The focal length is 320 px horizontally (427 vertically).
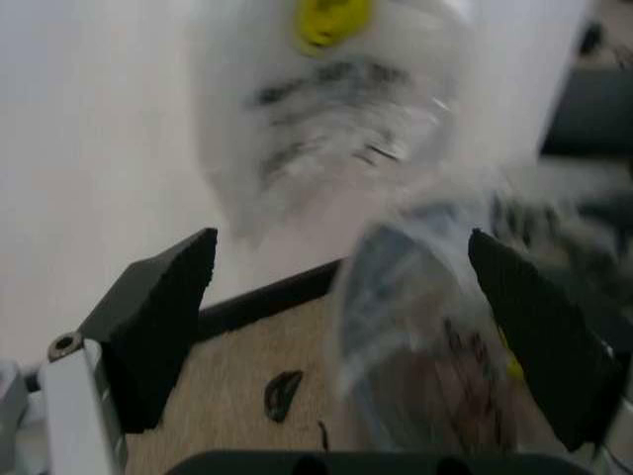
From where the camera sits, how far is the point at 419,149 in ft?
1.31

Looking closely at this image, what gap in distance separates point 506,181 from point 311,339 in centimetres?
35.5

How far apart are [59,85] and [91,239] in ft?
0.47

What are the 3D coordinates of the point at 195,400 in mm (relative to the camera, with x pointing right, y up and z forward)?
(-175, -178, 470)

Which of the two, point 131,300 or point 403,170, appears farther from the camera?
point 403,170

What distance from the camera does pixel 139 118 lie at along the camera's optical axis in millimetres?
355

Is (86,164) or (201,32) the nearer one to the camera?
(201,32)

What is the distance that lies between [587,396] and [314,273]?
49.7 cm

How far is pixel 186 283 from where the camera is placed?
0.10 metres

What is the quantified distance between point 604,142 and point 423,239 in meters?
0.94

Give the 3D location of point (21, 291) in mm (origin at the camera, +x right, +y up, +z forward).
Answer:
(-359, -49, 390)

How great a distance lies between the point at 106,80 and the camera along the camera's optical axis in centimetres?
32.7

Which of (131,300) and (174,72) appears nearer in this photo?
(131,300)

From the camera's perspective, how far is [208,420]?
1.482 feet

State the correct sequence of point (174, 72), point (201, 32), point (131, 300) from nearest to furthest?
point (131, 300)
point (201, 32)
point (174, 72)

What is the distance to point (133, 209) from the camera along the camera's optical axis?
0.40 meters

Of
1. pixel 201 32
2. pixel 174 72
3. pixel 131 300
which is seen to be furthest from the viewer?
pixel 174 72

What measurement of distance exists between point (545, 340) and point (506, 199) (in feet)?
0.68

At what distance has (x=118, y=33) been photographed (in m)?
0.31

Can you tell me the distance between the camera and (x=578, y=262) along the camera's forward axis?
0.25 meters

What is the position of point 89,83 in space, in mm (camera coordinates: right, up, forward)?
(-228, 118, 323)

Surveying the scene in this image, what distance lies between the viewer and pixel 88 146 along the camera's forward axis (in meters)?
0.35

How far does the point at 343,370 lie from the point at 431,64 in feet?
0.91
